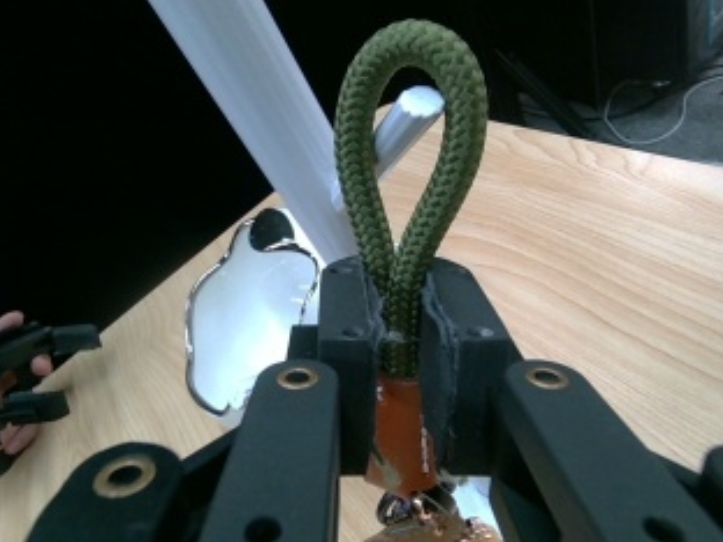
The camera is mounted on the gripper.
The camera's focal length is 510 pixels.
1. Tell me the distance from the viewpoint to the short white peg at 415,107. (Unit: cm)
7.8
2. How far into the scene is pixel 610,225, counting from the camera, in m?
0.328
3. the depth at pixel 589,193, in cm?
35.6
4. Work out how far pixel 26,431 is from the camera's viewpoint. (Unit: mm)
428
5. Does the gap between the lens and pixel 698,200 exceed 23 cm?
Yes.
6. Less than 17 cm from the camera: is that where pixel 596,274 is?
No.
